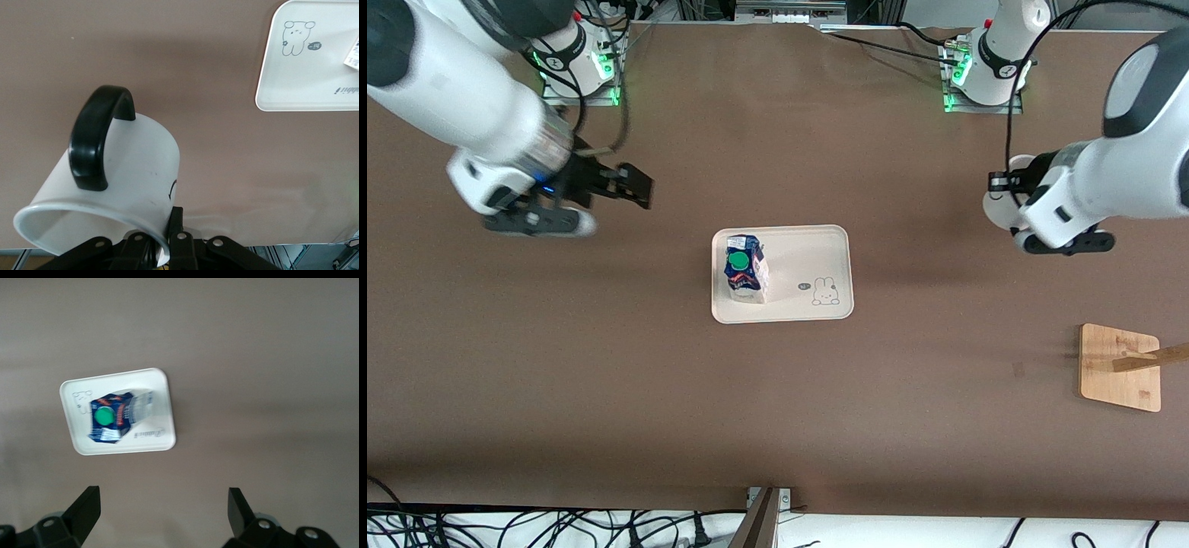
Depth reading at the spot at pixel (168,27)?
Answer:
Approx. 15.6 inches
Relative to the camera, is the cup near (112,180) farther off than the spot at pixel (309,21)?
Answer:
No
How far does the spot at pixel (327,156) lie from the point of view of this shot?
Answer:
Approx. 23.5 inches
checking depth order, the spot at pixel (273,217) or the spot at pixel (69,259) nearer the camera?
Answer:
The spot at pixel (69,259)
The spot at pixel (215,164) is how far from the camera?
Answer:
Approx. 23.2 inches
